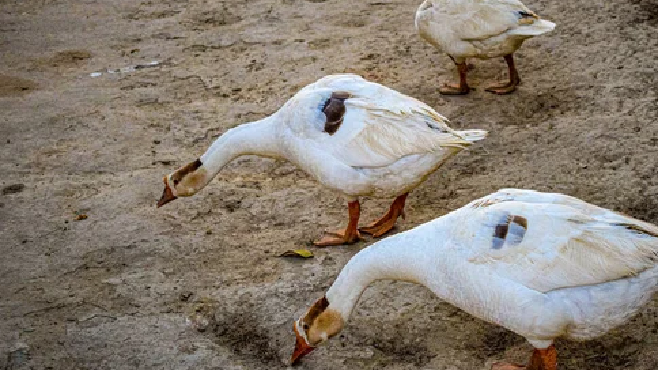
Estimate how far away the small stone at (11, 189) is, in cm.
486.3
